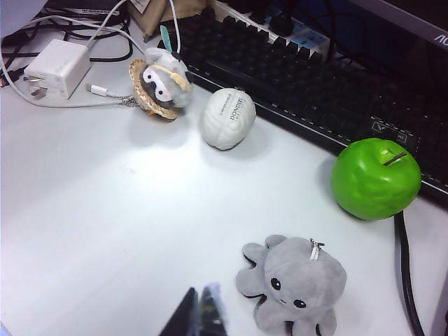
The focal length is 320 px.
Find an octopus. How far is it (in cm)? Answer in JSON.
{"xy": [296, 286], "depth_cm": 22.5}
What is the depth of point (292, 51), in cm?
45.1
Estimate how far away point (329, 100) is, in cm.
39.9
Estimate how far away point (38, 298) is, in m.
0.23
